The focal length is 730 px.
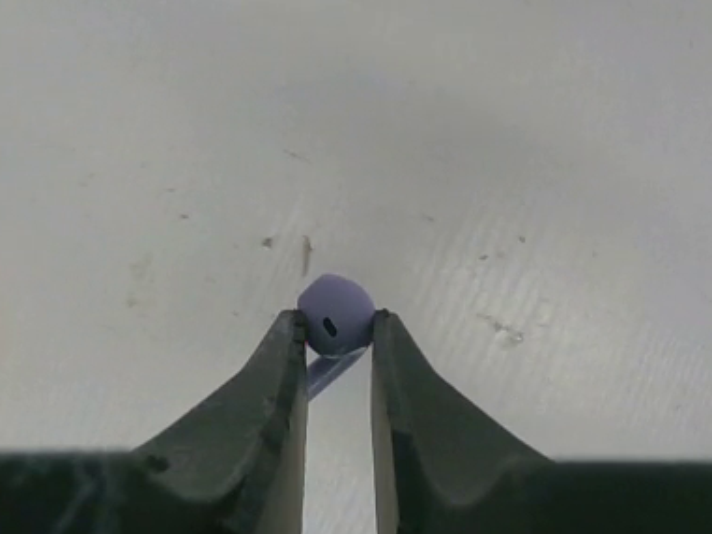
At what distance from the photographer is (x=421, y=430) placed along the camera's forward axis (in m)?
0.09

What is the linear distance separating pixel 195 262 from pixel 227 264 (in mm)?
13

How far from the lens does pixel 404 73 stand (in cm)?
28.7

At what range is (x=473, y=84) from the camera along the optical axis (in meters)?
0.29

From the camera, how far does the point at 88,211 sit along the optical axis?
0.29 metres

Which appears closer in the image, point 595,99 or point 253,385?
point 253,385

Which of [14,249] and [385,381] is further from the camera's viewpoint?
[14,249]

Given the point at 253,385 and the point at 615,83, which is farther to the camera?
the point at 615,83

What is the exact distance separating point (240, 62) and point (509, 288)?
141 mm

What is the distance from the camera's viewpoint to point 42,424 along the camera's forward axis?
0.988ft

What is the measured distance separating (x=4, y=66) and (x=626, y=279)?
0.27m

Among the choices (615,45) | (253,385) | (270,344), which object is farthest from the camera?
(615,45)

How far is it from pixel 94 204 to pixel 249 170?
0.07m

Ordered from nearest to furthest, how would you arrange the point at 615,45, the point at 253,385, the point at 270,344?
1. the point at 253,385
2. the point at 270,344
3. the point at 615,45

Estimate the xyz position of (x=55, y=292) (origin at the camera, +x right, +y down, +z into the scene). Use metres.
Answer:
(-0.124, 0.010, 0.297)

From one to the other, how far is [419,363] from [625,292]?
204 millimetres

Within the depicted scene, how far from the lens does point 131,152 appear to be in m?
0.29

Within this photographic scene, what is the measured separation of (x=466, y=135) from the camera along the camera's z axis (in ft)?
0.95

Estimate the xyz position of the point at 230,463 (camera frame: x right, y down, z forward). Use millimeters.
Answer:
(-13, 20, 74)

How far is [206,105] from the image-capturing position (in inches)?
11.42

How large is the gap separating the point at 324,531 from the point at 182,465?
24.5 centimetres

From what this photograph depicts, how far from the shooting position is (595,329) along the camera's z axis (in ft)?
0.96

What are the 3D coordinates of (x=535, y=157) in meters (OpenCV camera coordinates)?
(0.071, -0.044, 0.289)
